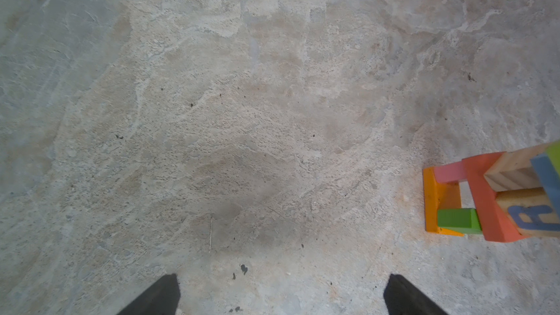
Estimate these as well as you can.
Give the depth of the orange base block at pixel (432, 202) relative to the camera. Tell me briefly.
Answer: It's about 209 millimeters away.
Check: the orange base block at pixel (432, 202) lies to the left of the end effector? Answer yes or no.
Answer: no
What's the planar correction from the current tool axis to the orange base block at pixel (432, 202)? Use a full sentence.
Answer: It's 143 millimeters right and 40 millimeters down in the gripper's frame.
